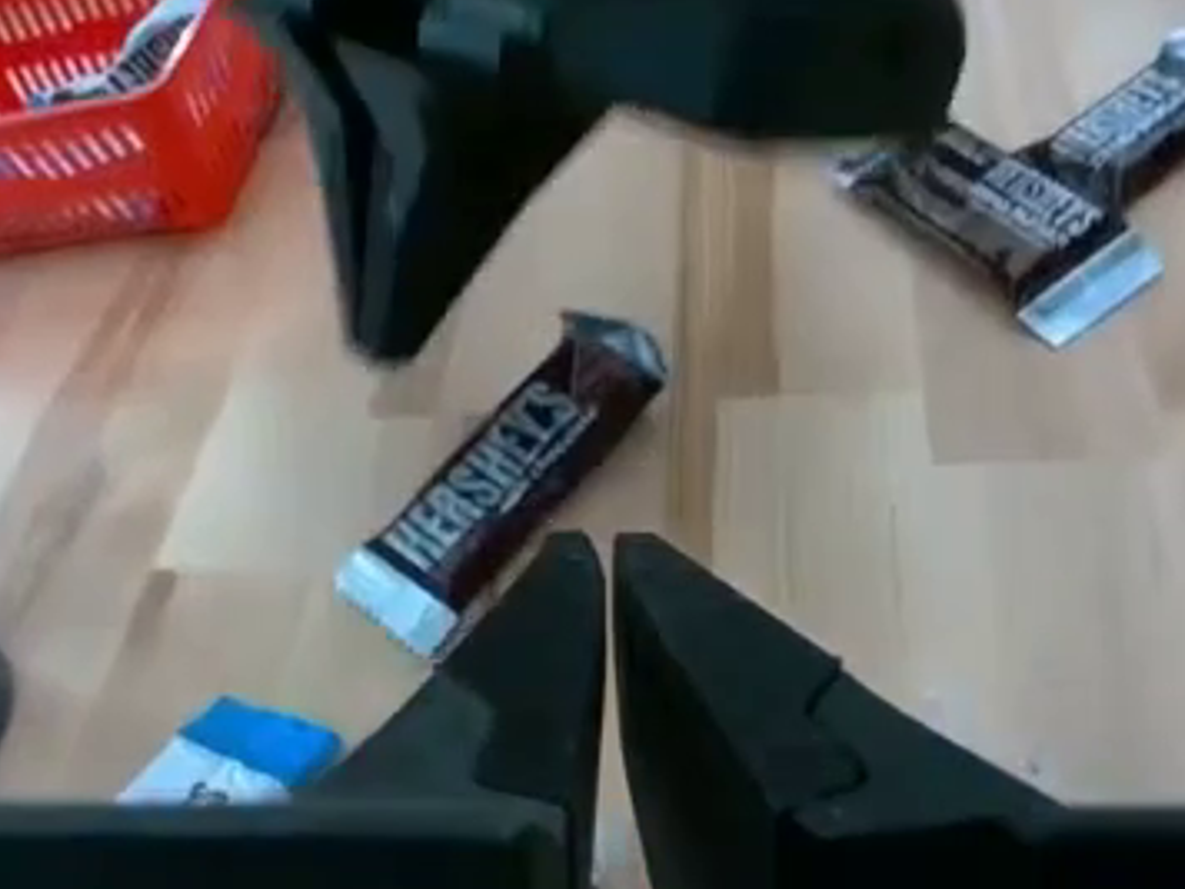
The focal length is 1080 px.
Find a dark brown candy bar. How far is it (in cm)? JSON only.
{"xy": [414, 577], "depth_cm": 22.5}
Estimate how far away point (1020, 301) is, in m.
0.23
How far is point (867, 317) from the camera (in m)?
0.25
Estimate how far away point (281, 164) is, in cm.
35.9
